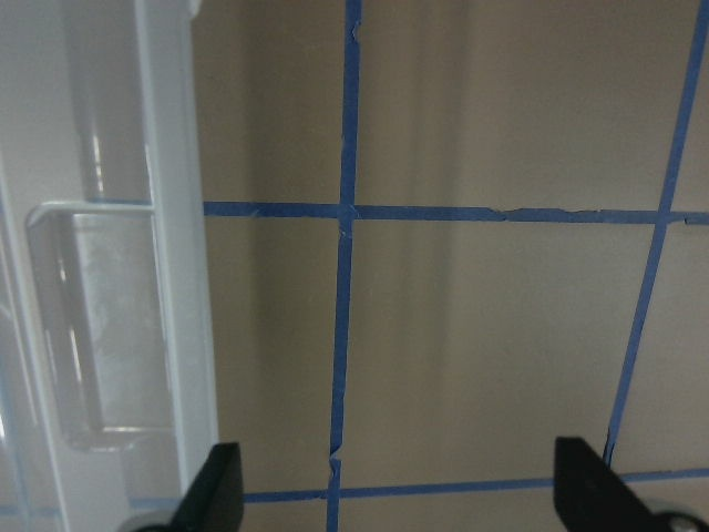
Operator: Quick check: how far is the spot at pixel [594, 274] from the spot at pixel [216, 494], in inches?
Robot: 13.9 inches
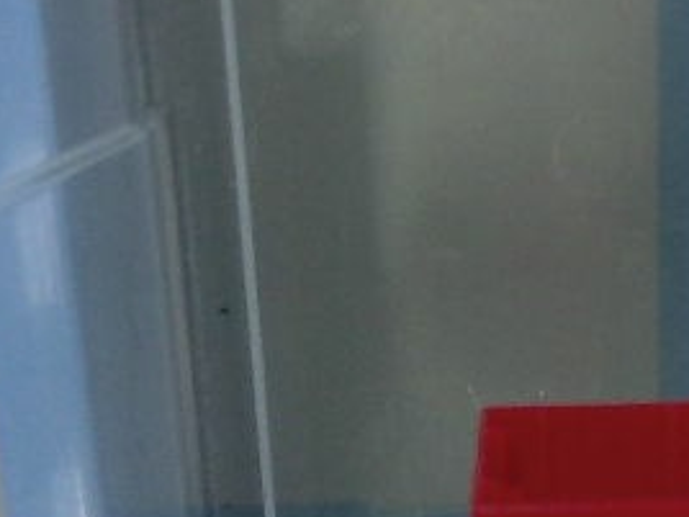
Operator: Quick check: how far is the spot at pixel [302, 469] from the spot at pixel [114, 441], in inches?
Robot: 1.5 inches
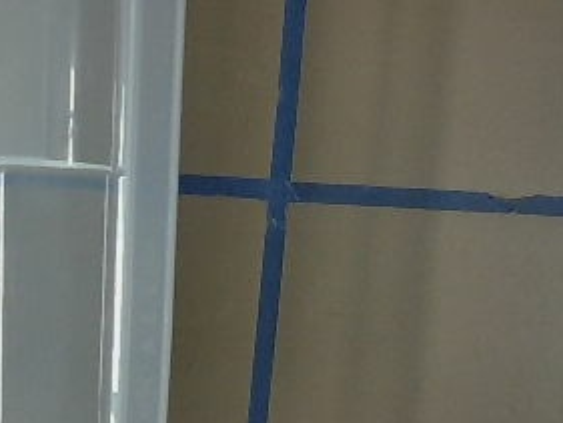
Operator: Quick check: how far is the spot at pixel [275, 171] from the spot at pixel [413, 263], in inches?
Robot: 3.3 inches
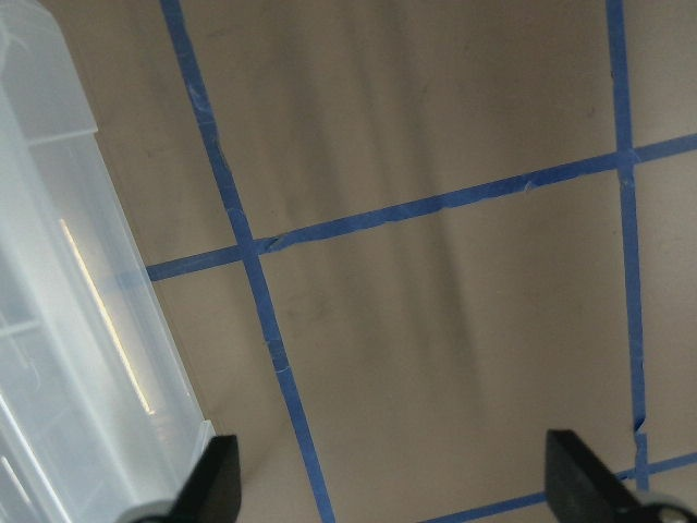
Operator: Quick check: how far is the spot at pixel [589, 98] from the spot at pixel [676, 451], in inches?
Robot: 10.8 inches
